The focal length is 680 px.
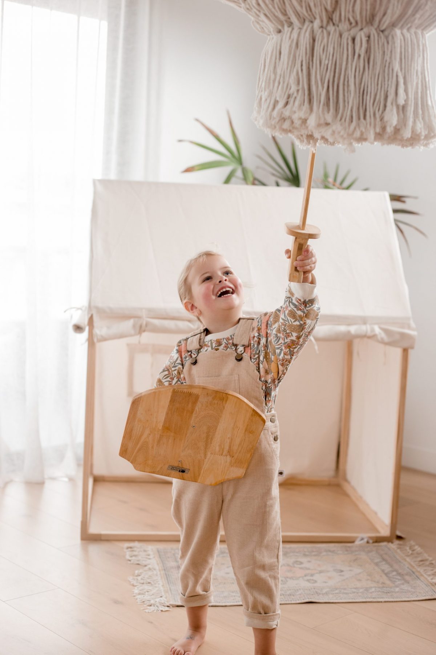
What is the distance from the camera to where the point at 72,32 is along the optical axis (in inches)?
116

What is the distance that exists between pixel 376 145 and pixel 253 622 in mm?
2731

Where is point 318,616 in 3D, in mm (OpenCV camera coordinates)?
(277, 795, 1880)

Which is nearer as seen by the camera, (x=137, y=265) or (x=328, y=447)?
(x=137, y=265)

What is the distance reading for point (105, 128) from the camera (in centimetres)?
316

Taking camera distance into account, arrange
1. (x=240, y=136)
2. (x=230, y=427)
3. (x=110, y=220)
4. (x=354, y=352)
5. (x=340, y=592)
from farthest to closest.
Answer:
1. (x=240, y=136)
2. (x=354, y=352)
3. (x=110, y=220)
4. (x=340, y=592)
5. (x=230, y=427)

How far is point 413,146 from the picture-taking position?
3.78ft

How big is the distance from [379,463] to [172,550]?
888mm

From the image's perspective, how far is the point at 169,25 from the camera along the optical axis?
135 inches

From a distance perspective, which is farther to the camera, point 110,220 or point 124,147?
point 124,147

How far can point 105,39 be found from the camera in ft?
10.1

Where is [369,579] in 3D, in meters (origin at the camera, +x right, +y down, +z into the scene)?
(0.47, 0.78, 2.12)

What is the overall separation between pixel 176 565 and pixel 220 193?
1.35m

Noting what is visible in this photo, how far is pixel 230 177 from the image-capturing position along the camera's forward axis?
320 centimetres

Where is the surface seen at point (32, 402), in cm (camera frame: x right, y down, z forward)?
(-81, 33, 299)

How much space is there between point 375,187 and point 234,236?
1.39 metres

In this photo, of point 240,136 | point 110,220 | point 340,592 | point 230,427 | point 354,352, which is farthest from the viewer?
point 240,136

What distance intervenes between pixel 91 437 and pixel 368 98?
1645mm

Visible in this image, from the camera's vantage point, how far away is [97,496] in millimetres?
2824

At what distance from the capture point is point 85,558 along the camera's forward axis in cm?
220

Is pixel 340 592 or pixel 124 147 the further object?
pixel 124 147

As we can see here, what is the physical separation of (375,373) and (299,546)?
77 cm

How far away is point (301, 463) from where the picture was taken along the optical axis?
10.2 ft
